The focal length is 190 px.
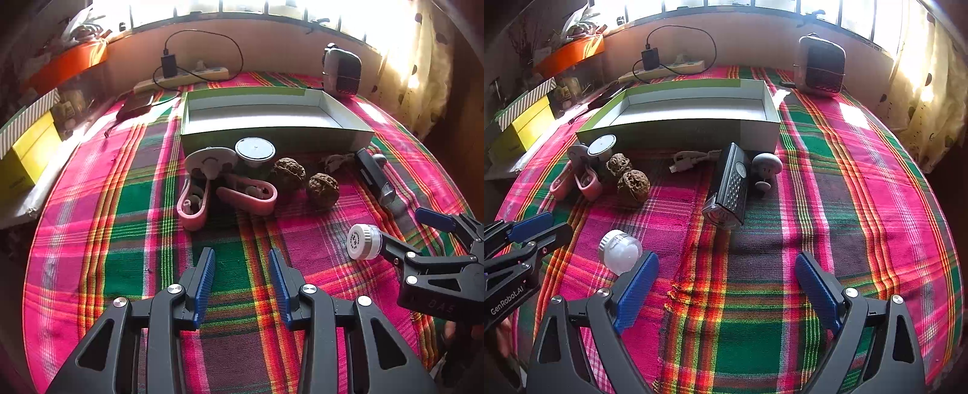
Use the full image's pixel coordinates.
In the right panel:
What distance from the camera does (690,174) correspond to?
0.541 feet

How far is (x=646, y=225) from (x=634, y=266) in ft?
0.163

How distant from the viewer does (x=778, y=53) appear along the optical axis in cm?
42.1

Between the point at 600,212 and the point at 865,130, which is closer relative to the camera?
the point at 600,212

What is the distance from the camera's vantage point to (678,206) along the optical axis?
0.472 feet

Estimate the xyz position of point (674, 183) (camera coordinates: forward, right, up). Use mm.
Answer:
(158, -44, 17)

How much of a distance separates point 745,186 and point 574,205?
0.170m

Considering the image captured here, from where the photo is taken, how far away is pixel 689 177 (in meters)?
0.163

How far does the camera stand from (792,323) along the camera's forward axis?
0.294 feet

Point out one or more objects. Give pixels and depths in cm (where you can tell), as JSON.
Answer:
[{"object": "small white jar", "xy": [619, 253], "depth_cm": 9.4}, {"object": "round white lid", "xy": [602, 145], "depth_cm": 15.0}, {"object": "empty green-and-white box", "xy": [680, 134], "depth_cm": 17.3}, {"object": "black torch", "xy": [729, 187], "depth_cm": 12.1}, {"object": "dark speaker-like box", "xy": [822, 64], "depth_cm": 25.1}, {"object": "white cable", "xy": [693, 159]}]

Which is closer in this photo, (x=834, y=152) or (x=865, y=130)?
(x=834, y=152)

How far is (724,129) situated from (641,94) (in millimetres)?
212

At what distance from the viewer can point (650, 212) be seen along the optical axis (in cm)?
14.0

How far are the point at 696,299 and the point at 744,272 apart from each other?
3.5 cm

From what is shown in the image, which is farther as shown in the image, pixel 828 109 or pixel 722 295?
pixel 828 109

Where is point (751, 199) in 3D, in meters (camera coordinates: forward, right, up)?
(0.148, 0.022, 0.004)

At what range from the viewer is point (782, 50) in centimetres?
40.9

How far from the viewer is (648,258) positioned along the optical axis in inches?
3.86
